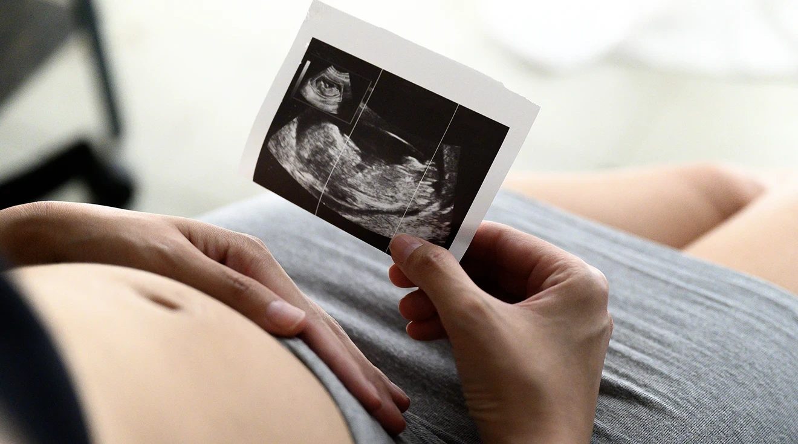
Comparing the spot at (31, 212) and the spot at (224, 342), the smaller distance from the camera belongs to the spot at (224, 342).
The ultrasound photo is at a depth of 38.6 cm.
From the lens, the spot at (22, 380) is about 27.9 cm away.
The distance from the camera to the spot at (343, 162) is 39.3 cm.
